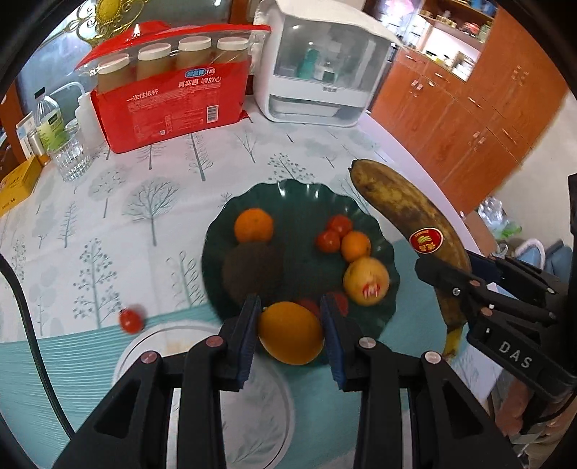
> Report the point-to-point distance between the dark green leaf-shaped plate at column 301, row 202 and the avocado at column 252, row 271. In inches, please. No need to be exact.
approximately 6 inches
> How far does the banana at column 408, row 217 sit from the white cabinet appliance at column 321, row 69, in inches? No need to be exact.
approximately 15 inches
> Distance of the avocado from the lens, in inches? No need to be exact.
approximately 8 inches
